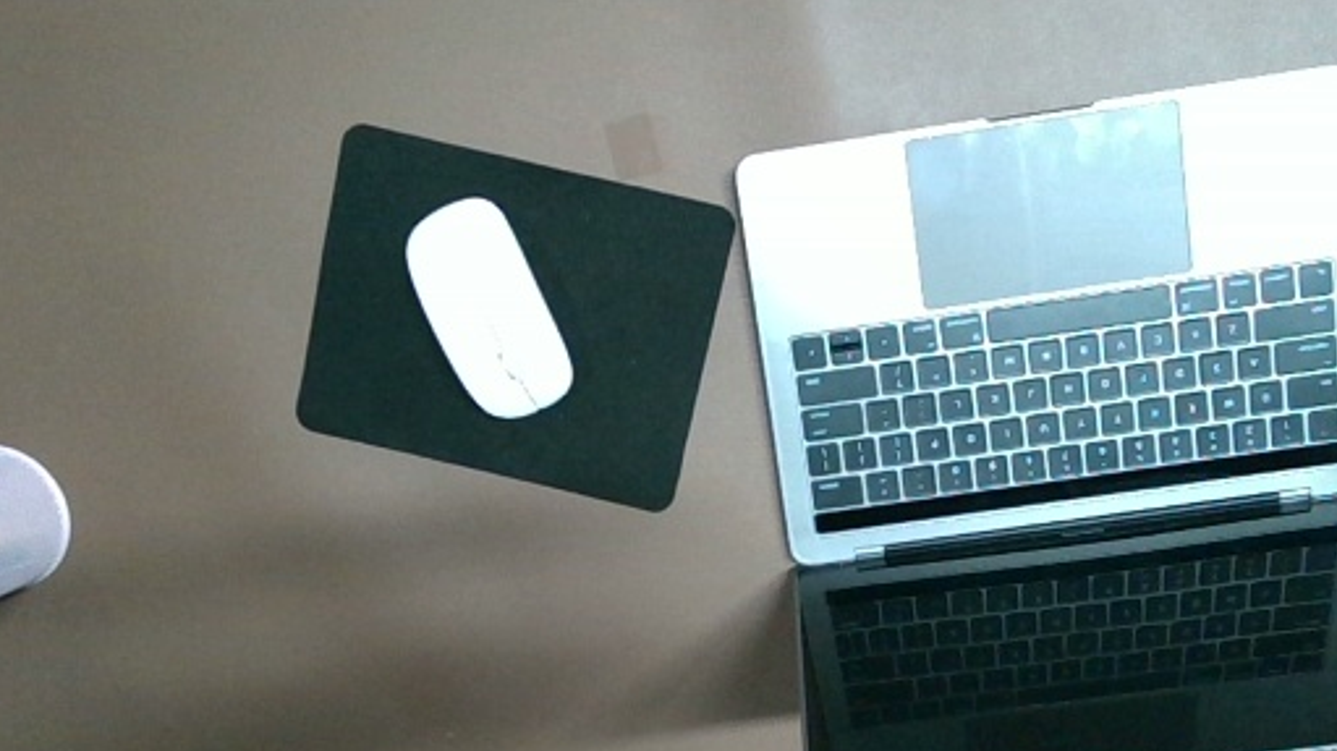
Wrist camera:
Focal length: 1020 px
The trackpad at pixel (1066, 200) — how long is it?
a) 132 millimeters b) 28 millimeters c) 60 millimeters
a) 132 millimeters
Edge to edge, how wide is the trackpad at pixel (1066, 200)?
a) 16 millimeters b) 47 millimeters c) 81 millimeters d) 27 millimeters
c) 81 millimeters
